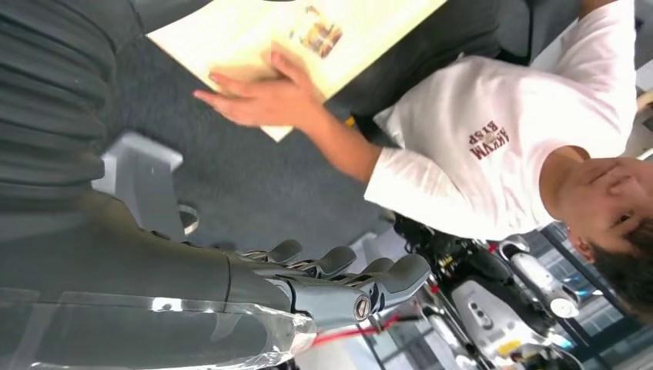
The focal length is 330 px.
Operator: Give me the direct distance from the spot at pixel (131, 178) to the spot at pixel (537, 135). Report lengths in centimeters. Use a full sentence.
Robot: As the crow flies, the spot at pixel (131, 178) to the spot at pixel (537, 135) is 133.8 cm.
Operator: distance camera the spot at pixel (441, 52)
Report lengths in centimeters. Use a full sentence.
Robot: From the lens, the spot at pixel (441, 52) is about 90.8 cm away.
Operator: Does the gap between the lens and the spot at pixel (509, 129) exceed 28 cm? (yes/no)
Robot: yes
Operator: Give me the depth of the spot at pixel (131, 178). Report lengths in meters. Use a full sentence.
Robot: The z-distance from the camera to the spot at pixel (131, 178) is 1.279 m.
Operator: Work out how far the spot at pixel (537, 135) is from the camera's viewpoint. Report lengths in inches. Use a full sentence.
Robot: The estimated depth of the spot at pixel (537, 135) from the camera is 27.0 in.
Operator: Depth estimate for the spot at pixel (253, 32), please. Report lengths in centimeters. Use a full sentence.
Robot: The camera sees the spot at pixel (253, 32) at a depth of 44.5 cm.
